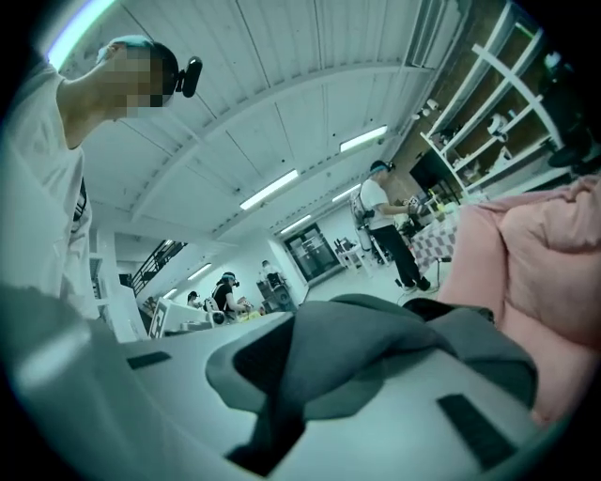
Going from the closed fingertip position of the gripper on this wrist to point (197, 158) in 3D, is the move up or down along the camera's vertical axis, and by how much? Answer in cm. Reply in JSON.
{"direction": "up", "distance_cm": 120.3}

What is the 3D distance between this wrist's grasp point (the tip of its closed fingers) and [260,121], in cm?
229.6

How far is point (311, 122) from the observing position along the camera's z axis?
1.940 m

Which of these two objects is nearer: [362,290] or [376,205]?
[376,205]

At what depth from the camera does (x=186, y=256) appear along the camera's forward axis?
3.596 metres

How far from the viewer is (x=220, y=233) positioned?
3345 mm

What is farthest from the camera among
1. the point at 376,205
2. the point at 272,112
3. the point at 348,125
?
the point at 348,125

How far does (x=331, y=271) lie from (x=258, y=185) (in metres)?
3.831

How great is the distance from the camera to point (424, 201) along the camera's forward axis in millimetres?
3201

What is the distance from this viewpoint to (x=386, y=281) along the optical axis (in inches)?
91.50

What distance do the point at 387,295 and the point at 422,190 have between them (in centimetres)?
342.7

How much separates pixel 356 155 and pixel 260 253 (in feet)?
13.260

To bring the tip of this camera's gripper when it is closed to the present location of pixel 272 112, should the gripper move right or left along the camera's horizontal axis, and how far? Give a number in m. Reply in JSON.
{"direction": "left", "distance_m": 0.382}

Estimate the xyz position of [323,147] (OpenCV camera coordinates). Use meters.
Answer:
(0.465, -2.013, 2.653)

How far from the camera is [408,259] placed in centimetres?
130.2

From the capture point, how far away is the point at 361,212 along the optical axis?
1.507 meters

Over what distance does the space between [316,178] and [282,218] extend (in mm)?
1937

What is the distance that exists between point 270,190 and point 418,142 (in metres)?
3.889

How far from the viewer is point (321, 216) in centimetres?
507.9

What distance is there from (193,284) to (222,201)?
3720mm

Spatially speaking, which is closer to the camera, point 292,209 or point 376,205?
point 376,205

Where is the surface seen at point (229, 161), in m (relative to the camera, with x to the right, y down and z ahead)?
(-1.116, -1.255, 1.884)

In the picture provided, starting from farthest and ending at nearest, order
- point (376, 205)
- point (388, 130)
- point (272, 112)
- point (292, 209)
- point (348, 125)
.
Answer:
point (292, 209)
point (388, 130)
point (348, 125)
point (272, 112)
point (376, 205)

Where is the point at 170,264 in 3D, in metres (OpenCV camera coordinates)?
(-4.037, 0.693, 3.411)

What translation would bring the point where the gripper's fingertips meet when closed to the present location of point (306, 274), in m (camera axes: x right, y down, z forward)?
(0.184, 1.099, 4.768)

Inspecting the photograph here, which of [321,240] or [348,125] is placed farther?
[321,240]

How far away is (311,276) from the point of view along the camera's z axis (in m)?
4.852
